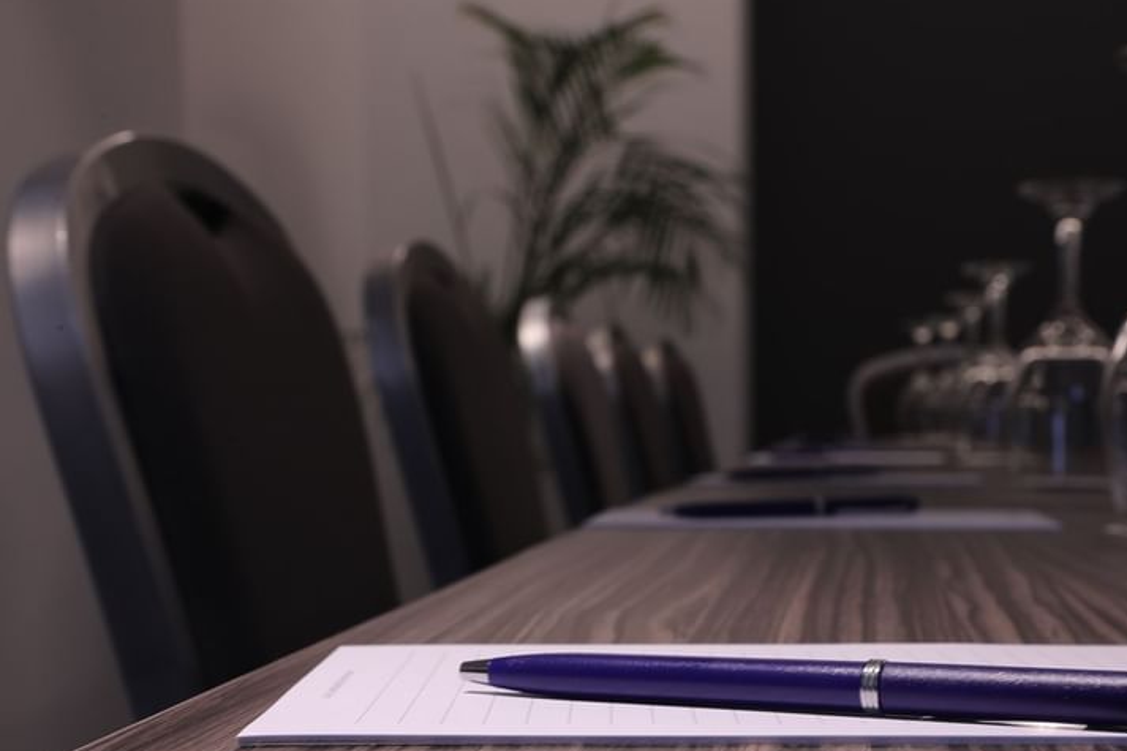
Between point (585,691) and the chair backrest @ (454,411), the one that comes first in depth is point (585,691).
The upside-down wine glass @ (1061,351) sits 1421 millimeters from the camera.
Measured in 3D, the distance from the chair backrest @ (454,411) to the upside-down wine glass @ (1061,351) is 335 millimeters.
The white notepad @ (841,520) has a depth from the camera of 1251 millimeters.
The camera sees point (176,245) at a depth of 1069 millimeters.
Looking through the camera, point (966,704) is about 752 millimeters away.
